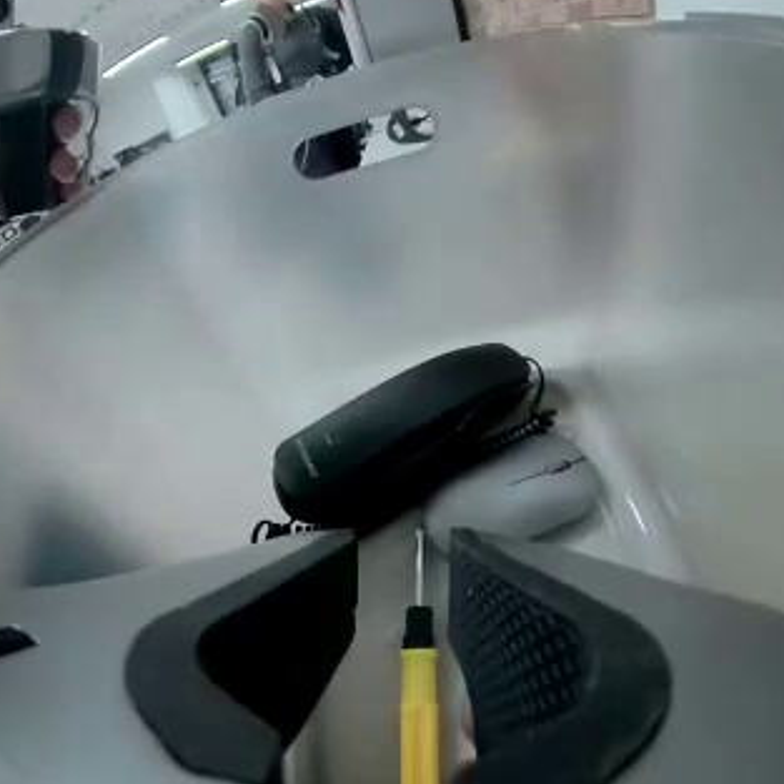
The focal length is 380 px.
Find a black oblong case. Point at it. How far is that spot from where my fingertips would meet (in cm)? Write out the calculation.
Where the fingertips would meet: at (380, 526), depth ≈ 10.7 cm
Black oblong case: at (402, 427), depth ≈ 22.5 cm
Ahead = object depth - fingertip depth = 22.5 - 10.7 = 11.8 cm
Right of the fingertips ≈ 0.6 cm
Down from the fingertips ≈ -0.5 cm
Distance = sqrt(ahead^2 + right^2 + down^2) = sqrt(11.8^2 + 0.6^2 + (-0.5)^2) = 11.8 cm
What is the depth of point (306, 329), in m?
0.258
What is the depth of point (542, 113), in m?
0.182
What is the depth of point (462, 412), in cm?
23.1
